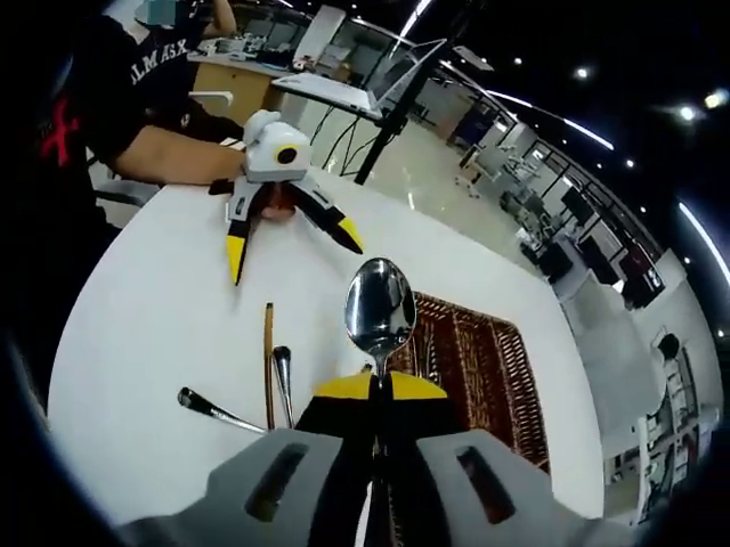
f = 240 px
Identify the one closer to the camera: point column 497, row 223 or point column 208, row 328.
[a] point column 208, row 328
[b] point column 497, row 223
[a] point column 208, row 328
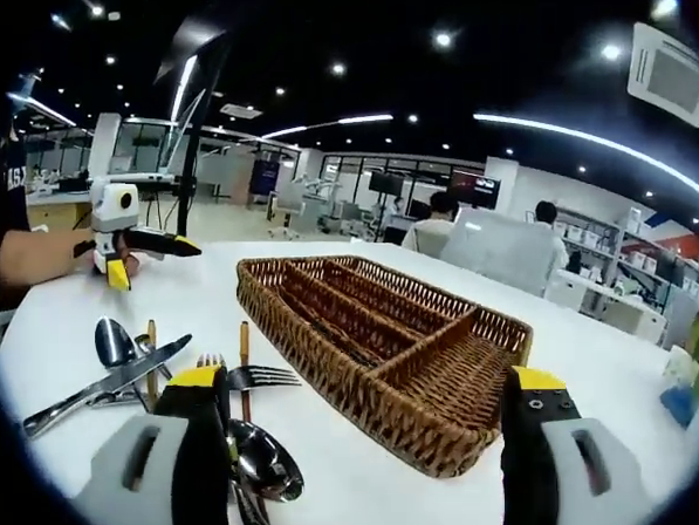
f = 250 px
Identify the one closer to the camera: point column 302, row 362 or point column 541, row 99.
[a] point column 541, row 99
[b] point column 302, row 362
[b] point column 302, row 362
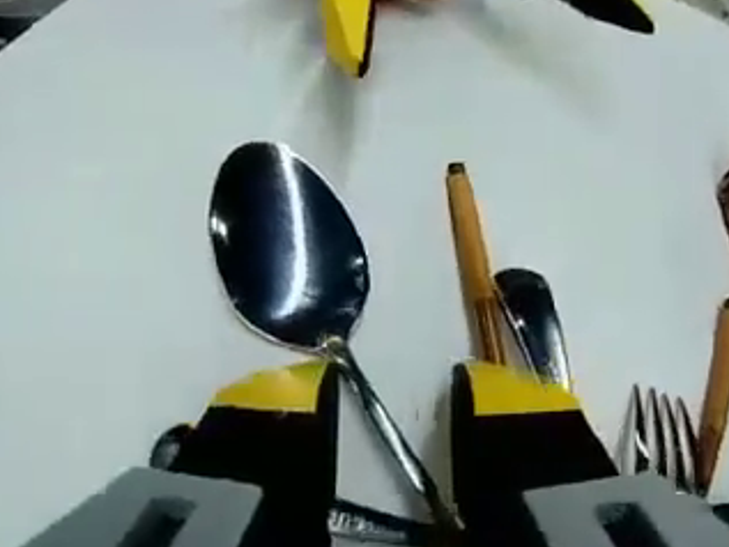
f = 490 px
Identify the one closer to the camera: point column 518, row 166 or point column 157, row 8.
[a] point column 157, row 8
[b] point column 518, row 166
[b] point column 518, row 166
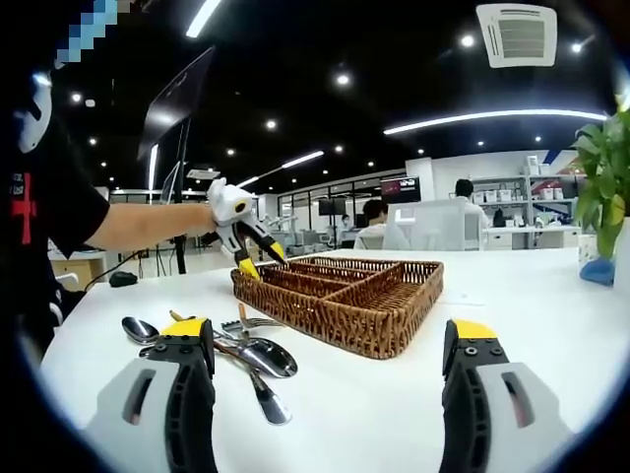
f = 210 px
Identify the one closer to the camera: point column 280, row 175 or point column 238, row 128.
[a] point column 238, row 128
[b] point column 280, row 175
[a] point column 238, row 128
